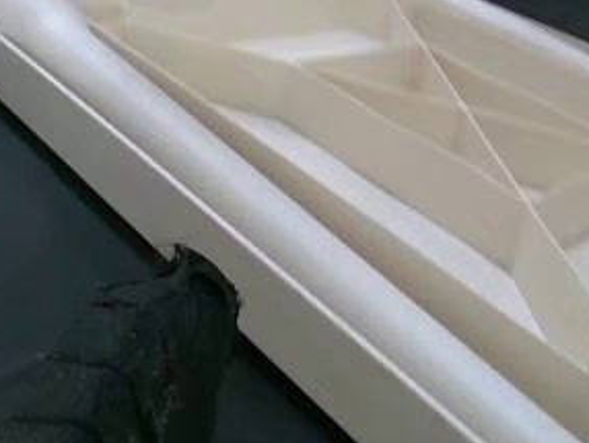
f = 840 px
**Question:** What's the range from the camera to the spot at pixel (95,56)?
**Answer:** 414 mm

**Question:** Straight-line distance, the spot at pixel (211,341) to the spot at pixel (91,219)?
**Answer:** 277 mm

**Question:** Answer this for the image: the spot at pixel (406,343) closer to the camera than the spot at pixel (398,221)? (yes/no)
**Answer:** Yes

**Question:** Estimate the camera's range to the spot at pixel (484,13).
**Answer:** 579 mm

